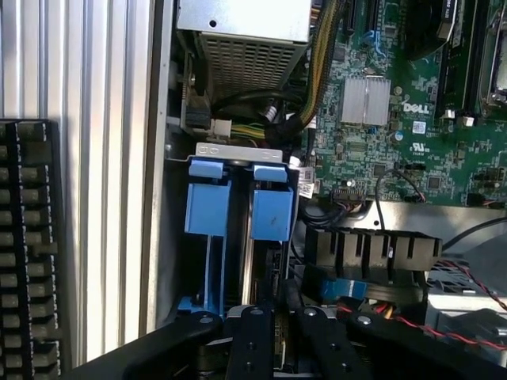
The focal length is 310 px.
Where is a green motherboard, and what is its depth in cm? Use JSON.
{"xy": [455, 158], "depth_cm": 31.1}
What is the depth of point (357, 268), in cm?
23.6
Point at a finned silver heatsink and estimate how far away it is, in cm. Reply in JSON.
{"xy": [365, 96], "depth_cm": 29.1}
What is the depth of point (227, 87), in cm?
24.2
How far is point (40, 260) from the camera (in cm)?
28.7
